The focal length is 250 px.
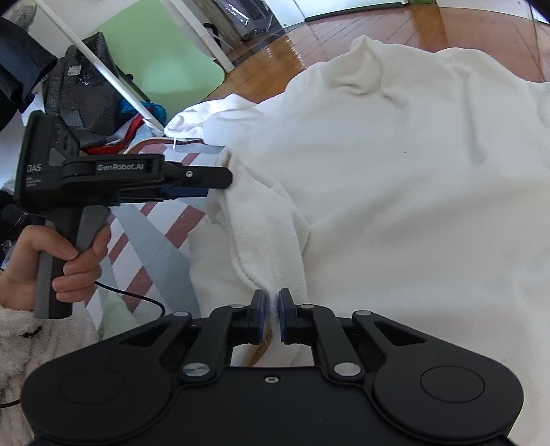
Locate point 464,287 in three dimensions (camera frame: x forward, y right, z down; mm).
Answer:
(134, 128, 31)

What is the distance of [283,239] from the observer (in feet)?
0.550

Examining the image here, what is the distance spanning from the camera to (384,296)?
16.3 centimetres

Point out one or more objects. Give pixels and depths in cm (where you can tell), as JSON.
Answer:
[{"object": "dark mesh bag", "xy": [83, 100]}, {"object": "green panel", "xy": [172, 75], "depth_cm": 82.2}]

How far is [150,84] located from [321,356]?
1072 millimetres

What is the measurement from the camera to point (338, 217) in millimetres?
211

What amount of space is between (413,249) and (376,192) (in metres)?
0.063

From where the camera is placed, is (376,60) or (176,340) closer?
(176,340)

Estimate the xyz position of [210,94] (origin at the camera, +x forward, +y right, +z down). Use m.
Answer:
(0.901, -0.239, -0.589)

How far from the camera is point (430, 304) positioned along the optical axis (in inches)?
5.56

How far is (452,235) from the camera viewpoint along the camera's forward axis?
0.156 meters

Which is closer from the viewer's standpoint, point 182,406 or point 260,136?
point 182,406

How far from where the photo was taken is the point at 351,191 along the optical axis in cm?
22.4

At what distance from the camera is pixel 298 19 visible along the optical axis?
3.974 ft

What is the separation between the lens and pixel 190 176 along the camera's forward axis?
0.583ft

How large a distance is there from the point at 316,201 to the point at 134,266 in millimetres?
330

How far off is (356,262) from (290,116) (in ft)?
0.916

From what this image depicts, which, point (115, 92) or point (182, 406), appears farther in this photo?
point (115, 92)
